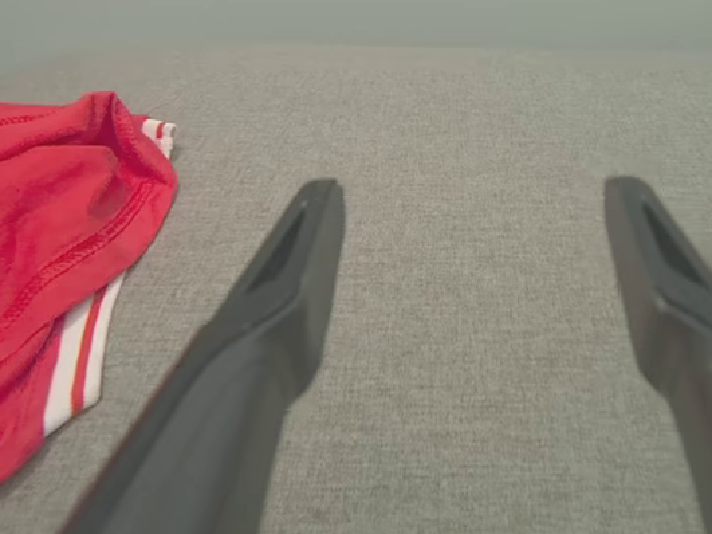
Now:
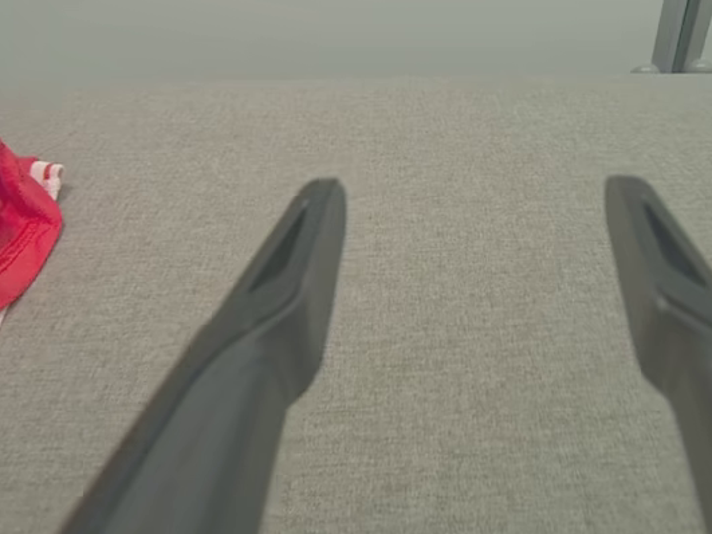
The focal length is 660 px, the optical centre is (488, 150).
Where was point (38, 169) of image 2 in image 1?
[150, 127]
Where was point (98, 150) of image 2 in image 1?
[205, 110]
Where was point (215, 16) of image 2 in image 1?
out of view
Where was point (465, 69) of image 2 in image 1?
[552, 41]
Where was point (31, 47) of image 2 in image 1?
[120, 4]
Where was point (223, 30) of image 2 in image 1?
out of view
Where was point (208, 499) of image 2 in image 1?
on the gripper
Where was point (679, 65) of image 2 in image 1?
out of view
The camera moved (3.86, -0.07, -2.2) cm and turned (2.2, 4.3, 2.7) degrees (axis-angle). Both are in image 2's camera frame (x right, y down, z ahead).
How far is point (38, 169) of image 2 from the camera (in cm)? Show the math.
Same point in image 1: (150, 127)
Lens distortion: too large to triangulate
Estimated depth ≈ 32.3 cm
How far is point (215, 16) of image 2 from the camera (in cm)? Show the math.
Same point in image 1: out of view, so can't triangulate
Estimated depth ≈ 71.6 cm
